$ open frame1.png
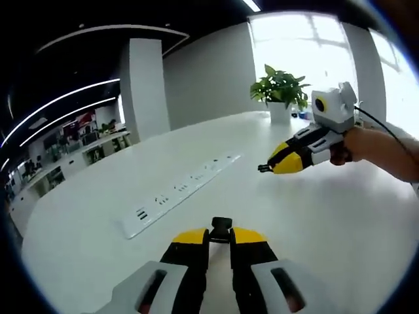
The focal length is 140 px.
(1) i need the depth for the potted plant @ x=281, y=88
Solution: ~59.6 cm
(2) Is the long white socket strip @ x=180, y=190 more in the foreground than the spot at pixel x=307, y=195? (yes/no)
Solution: no
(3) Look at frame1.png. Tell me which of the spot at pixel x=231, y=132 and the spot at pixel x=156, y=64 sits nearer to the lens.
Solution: the spot at pixel x=231, y=132
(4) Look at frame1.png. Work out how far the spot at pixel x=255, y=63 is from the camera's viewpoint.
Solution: ~178.2 cm
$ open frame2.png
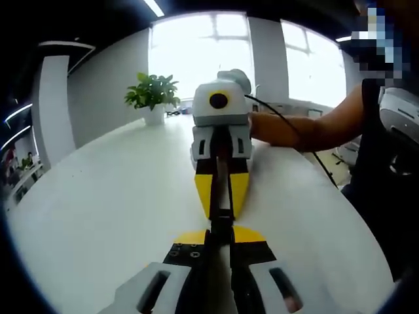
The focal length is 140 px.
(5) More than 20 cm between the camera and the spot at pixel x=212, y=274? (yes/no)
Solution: no
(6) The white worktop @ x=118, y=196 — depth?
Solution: ~18.2 cm
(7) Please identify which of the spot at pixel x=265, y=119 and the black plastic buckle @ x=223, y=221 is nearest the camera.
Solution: the black plastic buckle @ x=223, y=221
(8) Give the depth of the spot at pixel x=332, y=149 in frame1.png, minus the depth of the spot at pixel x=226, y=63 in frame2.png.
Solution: -166.8 cm
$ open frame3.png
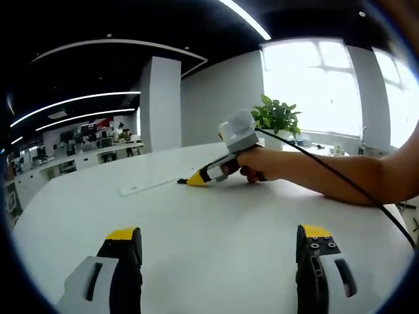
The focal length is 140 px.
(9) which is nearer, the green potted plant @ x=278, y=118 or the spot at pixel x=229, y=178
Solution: the spot at pixel x=229, y=178
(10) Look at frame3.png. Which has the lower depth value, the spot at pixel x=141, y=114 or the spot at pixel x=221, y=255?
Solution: the spot at pixel x=221, y=255
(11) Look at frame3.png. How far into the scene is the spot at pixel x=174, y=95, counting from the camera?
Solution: ~263.7 cm
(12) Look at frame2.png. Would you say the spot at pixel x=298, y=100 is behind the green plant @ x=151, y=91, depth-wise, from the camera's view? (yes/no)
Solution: yes
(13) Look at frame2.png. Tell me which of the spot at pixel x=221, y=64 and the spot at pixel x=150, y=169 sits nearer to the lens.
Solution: the spot at pixel x=150, y=169
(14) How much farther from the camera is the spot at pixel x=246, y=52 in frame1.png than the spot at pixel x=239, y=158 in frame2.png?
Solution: 157.6 cm
